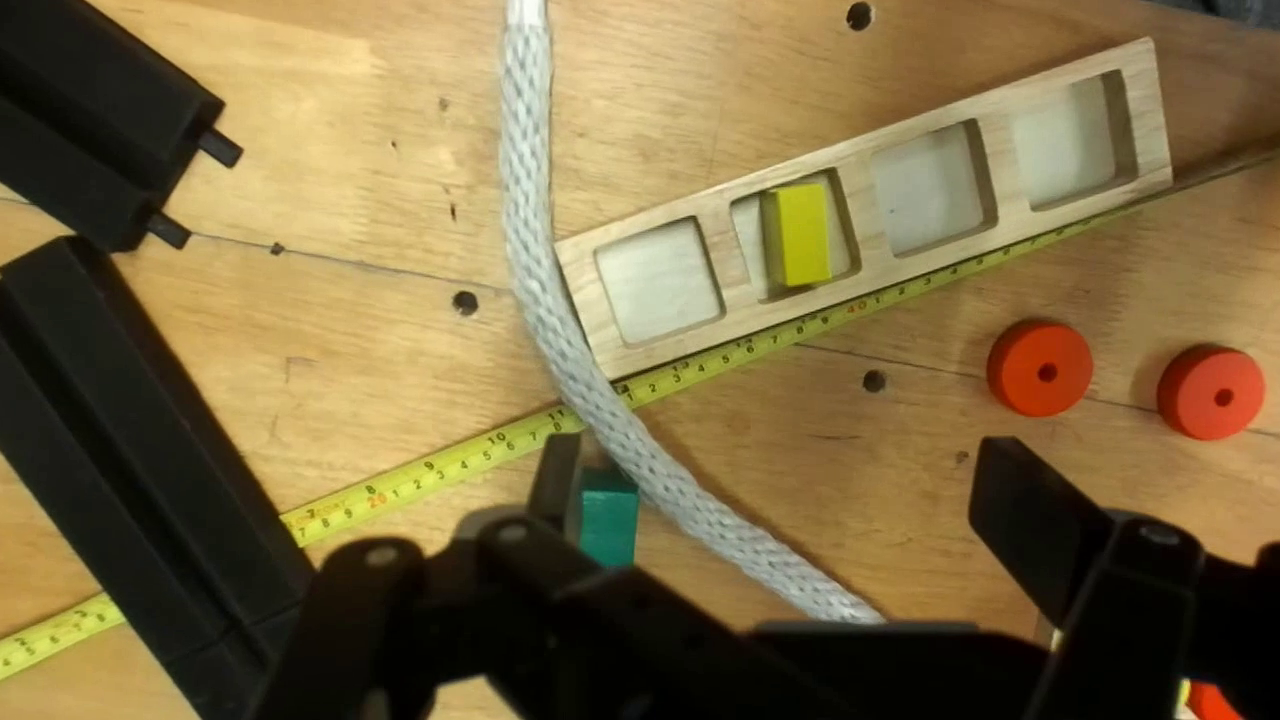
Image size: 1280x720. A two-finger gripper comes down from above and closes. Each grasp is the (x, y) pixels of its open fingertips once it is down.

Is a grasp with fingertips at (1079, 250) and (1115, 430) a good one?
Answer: No

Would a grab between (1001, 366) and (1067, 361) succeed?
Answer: No

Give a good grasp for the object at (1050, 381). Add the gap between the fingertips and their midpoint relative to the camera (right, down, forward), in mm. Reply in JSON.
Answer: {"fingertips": [[1000, 434], [1067, 297]], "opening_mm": 57, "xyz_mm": [150, 1, 281]}

